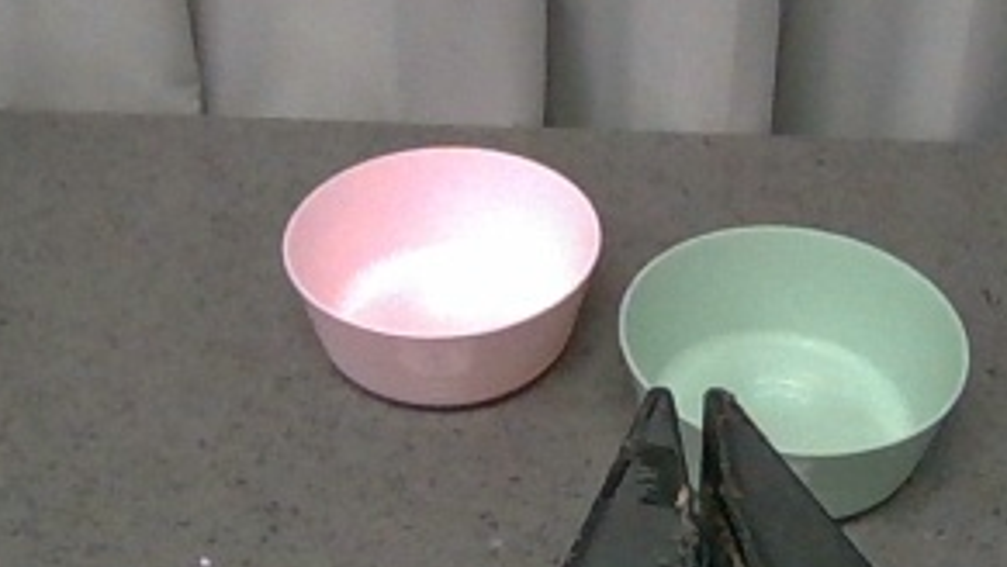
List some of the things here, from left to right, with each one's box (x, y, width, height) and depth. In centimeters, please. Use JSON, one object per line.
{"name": "pink bowl", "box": [284, 145, 318, 263], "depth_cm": 57.8}
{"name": "green bowl", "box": [619, 225, 350, 294], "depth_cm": 52.1}

